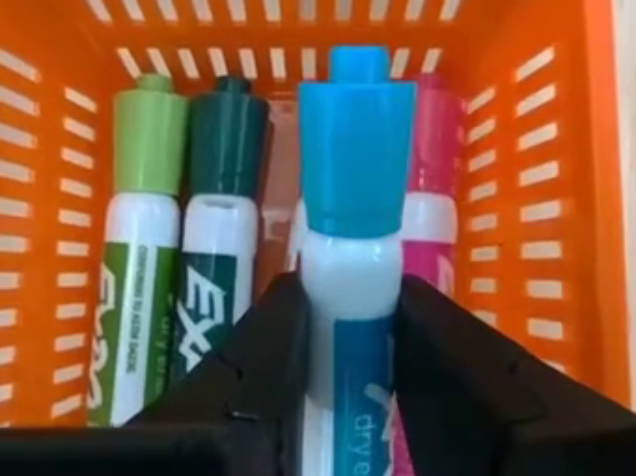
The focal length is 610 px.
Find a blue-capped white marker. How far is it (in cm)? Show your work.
Pixel: (357, 109)
Edge pixels: (306, 289), (398, 289)
Size in pixels = 398 − 306 = 92 px
Physical size ≈ 1.4 cm
Depth = focal length × physical size ÷ size in pixels = 610 × 1.4 ÷ 92 = 9.3 cm
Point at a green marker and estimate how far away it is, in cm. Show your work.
Pixel: (133, 316)
Edge pixels: (104, 248), (175, 254)
Size in pixels = √((175 − 104)² + (254 − 248)²) = 71 px
Physical size ≈ 1.6 cm
Depth = focal length × physical size ÷ size in pixels = 610 × 1.6 ÷ 71 = 13.7 cm
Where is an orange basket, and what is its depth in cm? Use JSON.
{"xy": [82, 0], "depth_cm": 12.0}
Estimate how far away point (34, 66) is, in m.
0.124
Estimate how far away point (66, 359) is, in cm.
13.6
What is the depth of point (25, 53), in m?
0.122
